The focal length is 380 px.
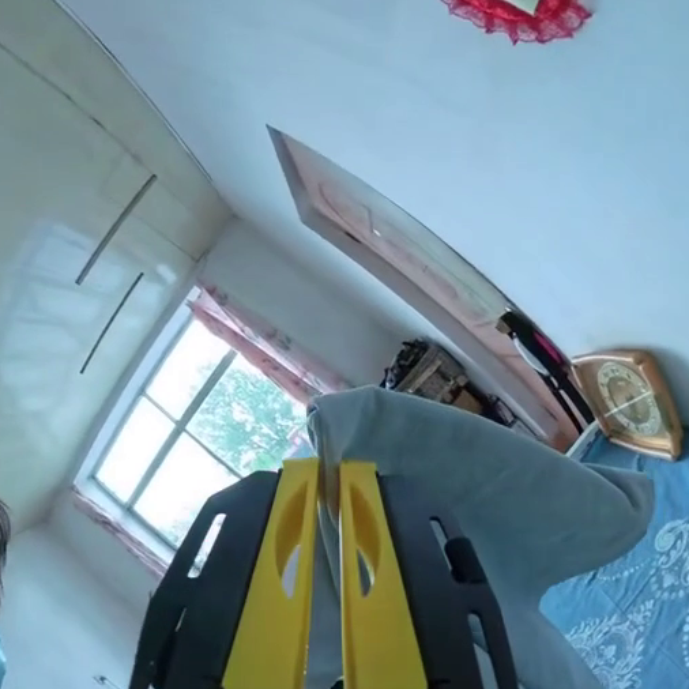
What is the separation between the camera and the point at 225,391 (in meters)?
3.572

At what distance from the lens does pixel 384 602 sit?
0.062m

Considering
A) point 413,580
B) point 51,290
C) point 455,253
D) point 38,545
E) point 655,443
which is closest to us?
point 413,580

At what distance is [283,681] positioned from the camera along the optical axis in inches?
1.77

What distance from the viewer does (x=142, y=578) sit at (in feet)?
10.042

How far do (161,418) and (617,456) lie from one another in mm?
3778

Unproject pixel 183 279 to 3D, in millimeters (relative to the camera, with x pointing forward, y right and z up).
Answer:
(3349, -1433, 646)

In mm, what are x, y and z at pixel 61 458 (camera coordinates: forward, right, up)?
(3052, -2821, -934)

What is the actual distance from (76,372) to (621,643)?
3.603m

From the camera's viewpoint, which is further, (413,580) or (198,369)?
(198,369)

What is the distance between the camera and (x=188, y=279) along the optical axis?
11.067ft

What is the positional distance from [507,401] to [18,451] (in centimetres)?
380.8

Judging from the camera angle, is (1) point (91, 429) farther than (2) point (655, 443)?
Yes

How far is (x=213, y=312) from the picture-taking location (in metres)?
3.381

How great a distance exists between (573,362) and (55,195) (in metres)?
2.455

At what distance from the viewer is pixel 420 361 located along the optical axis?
2.587m

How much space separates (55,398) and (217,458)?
5.424ft

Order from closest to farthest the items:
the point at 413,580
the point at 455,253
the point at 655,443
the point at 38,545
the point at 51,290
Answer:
the point at 413,580, the point at 655,443, the point at 455,253, the point at 51,290, the point at 38,545

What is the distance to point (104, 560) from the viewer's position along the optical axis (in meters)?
3.084

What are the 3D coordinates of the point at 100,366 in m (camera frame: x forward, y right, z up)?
(2.975, -2.126, -0.074)

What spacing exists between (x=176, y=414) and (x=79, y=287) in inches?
68.32

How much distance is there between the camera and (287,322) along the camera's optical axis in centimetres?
330.8

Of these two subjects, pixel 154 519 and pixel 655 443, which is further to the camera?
pixel 154 519
